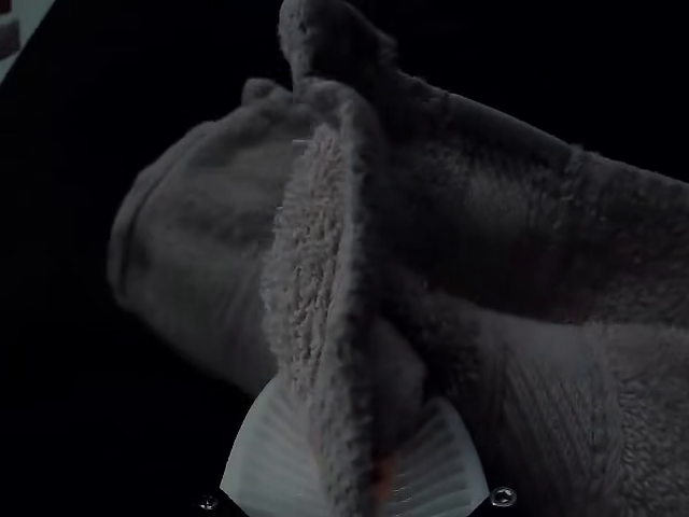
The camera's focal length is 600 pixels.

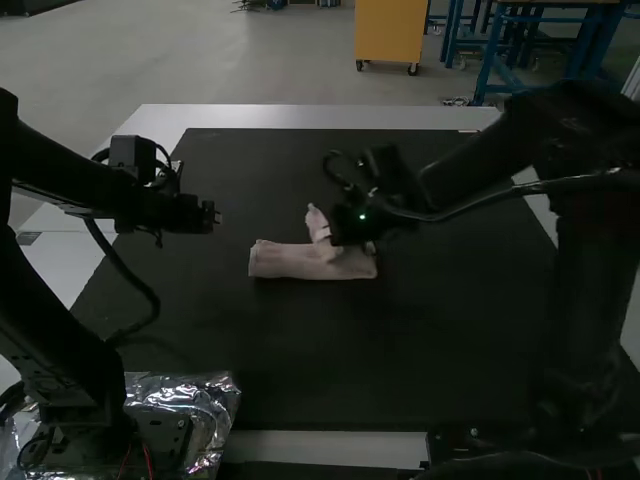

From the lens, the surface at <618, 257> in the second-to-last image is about 172 mm away.
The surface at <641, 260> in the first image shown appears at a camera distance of 170 mm.
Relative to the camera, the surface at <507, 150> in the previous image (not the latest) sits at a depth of 187 mm.
